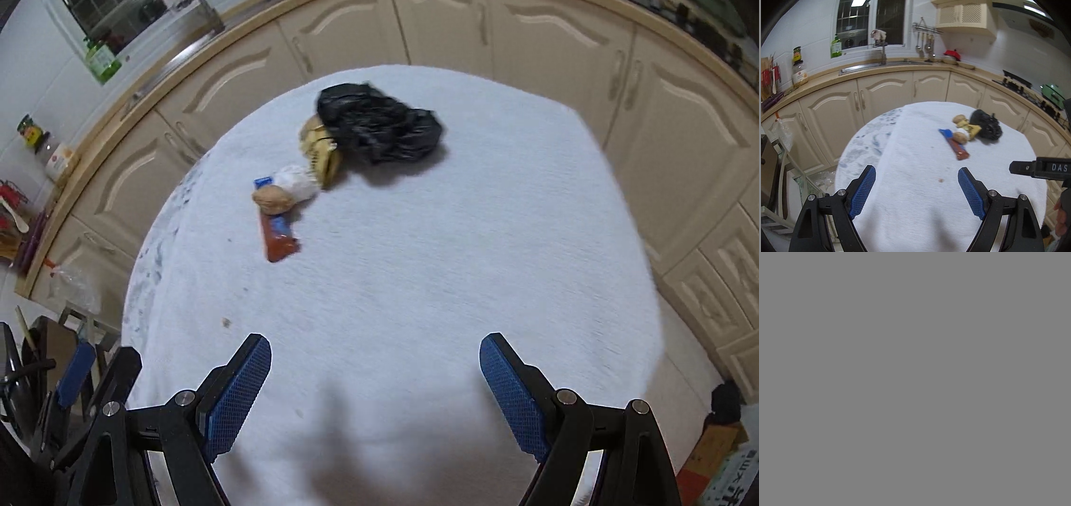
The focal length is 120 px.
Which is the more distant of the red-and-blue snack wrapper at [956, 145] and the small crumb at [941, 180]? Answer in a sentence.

Comparing how far the red-and-blue snack wrapper at [956, 145] and the small crumb at [941, 180] are from the camera, the farther is the red-and-blue snack wrapper.

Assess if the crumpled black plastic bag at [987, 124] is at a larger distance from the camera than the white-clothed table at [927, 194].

yes

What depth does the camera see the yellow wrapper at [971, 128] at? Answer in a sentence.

The camera is separated from the yellow wrapper at [971, 128] by 318 millimetres.

